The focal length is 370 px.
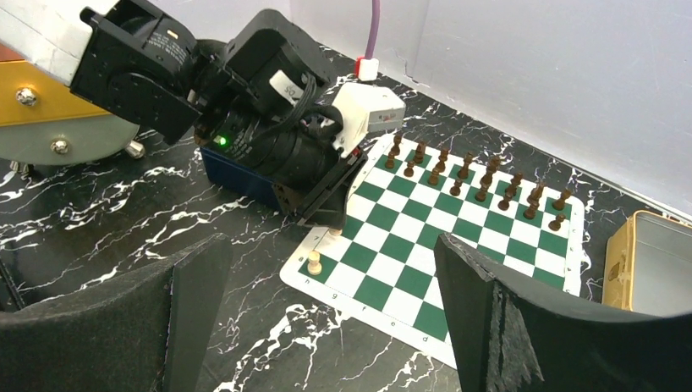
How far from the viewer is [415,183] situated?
0.56m

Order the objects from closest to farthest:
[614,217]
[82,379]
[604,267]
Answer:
[82,379]
[604,267]
[614,217]

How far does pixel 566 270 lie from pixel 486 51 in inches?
15.54

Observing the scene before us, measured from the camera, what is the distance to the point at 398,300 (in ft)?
1.39

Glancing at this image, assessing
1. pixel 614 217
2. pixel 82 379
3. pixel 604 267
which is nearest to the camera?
pixel 82 379

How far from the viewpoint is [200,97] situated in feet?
0.88

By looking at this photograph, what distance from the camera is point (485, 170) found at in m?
0.59

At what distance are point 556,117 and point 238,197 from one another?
0.54 meters

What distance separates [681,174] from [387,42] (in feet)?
1.85

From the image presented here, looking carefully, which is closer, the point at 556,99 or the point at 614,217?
the point at 614,217

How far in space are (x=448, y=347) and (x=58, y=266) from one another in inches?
18.25

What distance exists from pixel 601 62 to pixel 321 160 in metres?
0.47

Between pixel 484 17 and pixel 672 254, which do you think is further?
pixel 484 17

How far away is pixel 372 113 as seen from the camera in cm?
32.5

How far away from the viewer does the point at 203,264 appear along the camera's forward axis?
0.405 ft

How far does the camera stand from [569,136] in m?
0.61

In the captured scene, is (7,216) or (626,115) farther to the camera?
(626,115)

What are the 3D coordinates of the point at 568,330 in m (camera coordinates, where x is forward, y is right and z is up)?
(0.061, 0.037, -0.023)

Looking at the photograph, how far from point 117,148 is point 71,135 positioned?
0.06 m

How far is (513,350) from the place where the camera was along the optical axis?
0.265ft

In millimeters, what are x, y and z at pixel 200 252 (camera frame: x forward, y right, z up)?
(122, -48, -19)

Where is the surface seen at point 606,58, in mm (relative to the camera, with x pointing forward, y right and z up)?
(524, 379, 199)

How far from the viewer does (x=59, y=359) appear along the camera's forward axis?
6.2cm
